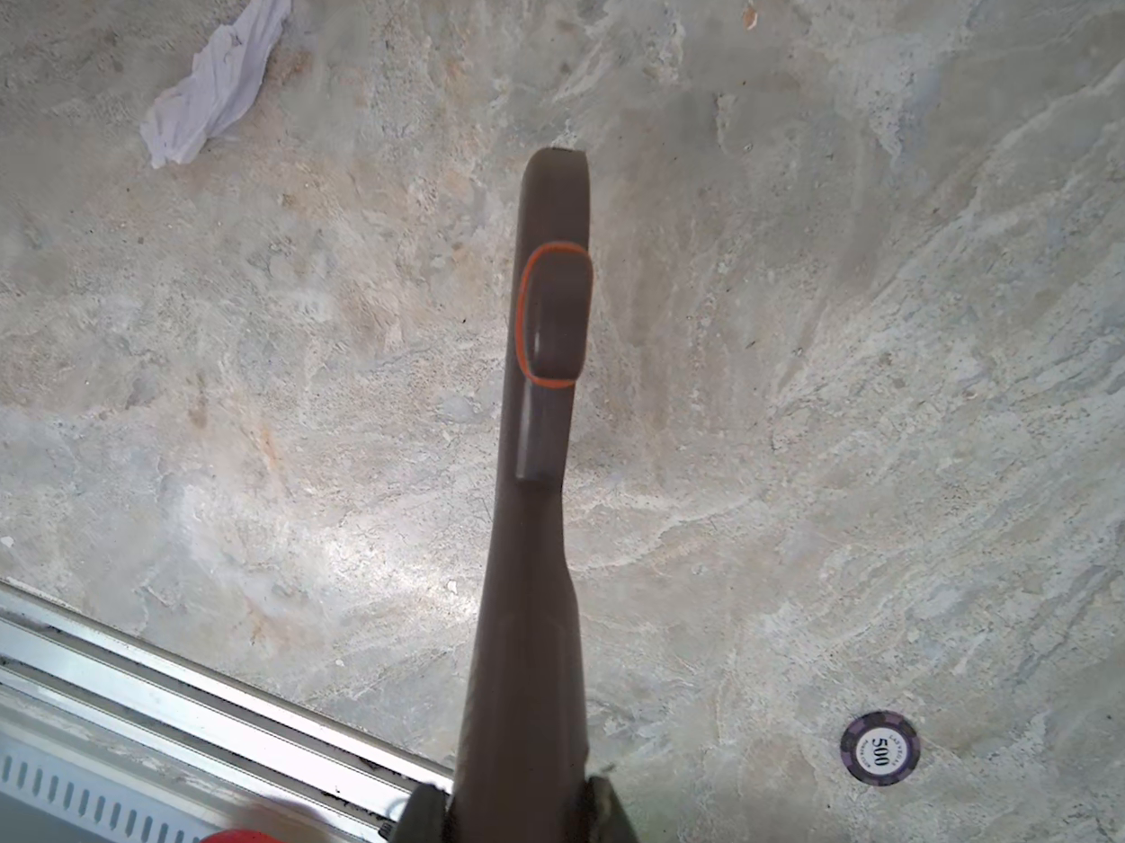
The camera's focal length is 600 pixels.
Ignore everything else; how wide is the poker chip? Answer: about 41 mm
